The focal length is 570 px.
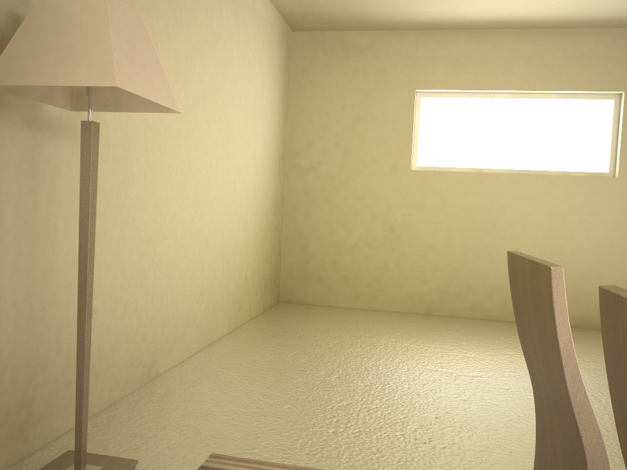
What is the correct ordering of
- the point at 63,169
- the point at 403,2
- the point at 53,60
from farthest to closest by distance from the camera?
the point at 403,2, the point at 63,169, the point at 53,60

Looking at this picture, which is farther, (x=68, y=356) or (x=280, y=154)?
(x=280, y=154)

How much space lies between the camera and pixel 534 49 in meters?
5.77

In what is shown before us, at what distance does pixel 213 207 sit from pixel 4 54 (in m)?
2.35

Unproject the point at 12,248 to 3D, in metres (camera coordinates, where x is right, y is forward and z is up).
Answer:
(-1.16, 2.18, -0.05)

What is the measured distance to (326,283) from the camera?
627 cm

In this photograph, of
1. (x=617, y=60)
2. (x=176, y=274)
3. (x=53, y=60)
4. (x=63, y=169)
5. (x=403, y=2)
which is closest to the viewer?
(x=53, y=60)

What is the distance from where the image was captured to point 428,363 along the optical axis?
413 centimetres

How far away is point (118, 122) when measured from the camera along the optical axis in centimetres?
287

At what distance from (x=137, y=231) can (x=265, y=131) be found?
8.41 feet

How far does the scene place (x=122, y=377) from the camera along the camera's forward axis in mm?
3053

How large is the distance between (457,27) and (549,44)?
0.93 meters

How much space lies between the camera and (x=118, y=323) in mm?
2981

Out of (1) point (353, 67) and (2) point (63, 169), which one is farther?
(1) point (353, 67)

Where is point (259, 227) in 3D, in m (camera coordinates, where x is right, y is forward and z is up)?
(-0.52, 5.44, 0.07)

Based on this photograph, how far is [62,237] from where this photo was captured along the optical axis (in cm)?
248

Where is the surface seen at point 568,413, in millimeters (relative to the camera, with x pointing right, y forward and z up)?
(408, 913, -286)

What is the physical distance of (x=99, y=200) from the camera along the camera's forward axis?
9.01 feet

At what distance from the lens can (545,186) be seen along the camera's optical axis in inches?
228

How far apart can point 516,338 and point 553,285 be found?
460 centimetres

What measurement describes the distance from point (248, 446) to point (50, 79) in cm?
171

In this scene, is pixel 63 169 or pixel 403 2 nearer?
pixel 63 169

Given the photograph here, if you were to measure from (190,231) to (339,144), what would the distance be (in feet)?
9.07
